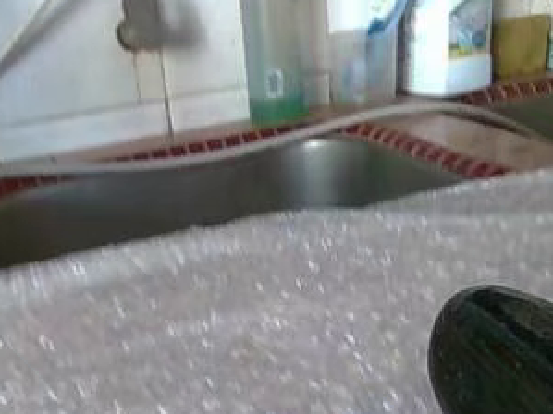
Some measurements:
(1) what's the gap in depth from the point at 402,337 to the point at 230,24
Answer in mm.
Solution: approx. 501 mm
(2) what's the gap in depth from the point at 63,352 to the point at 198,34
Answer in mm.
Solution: approx. 500 mm
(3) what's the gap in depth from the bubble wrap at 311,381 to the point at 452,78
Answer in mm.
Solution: approx. 549 mm
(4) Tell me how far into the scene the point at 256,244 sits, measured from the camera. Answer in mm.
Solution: approx. 394 mm
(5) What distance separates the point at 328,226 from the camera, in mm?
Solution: approx. 408 mm
